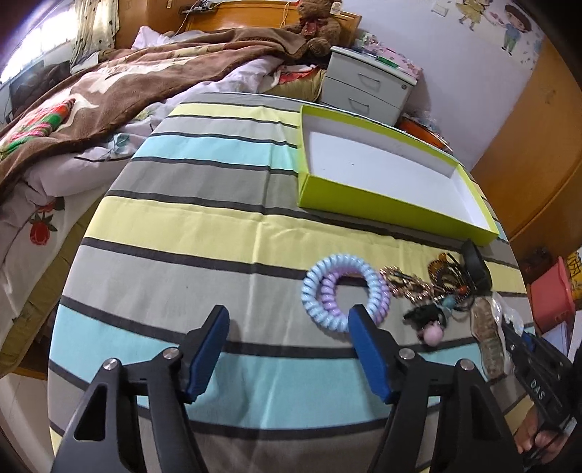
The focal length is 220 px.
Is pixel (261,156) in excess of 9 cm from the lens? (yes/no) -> yes
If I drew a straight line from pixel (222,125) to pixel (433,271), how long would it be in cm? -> 27.9
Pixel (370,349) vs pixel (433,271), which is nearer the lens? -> pixel (370,349)
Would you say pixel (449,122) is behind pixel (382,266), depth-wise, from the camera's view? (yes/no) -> yes
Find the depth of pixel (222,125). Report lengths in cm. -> 23.4
